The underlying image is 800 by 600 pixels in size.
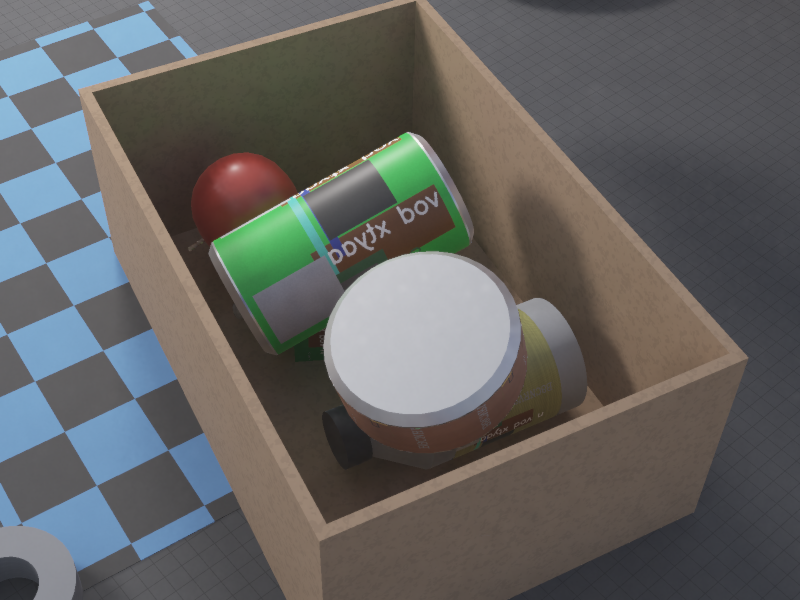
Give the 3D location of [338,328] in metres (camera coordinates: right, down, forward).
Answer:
(-0.026, 0.012, 0.527)

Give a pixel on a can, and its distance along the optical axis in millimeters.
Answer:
(338, 239), 595 millimeters

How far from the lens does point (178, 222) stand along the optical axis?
2.382 feet

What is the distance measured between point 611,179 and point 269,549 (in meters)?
0.341

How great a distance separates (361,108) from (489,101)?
10.7 centimetres

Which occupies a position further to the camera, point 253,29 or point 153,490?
point 253,29

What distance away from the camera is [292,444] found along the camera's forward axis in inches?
24.85

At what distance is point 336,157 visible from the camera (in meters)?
0.751

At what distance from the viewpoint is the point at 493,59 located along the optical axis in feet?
2.815

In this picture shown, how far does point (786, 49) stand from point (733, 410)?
33.4cm

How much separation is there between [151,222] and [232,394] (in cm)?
10.1

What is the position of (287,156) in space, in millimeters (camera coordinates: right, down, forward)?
(-67, -85, 731)

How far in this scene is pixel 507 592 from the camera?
57.2 centimetres

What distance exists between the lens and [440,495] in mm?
479

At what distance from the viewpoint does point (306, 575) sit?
19.96 inches

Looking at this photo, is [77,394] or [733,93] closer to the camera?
[77,394]

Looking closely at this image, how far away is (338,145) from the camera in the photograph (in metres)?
0.744

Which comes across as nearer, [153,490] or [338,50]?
[153,490]
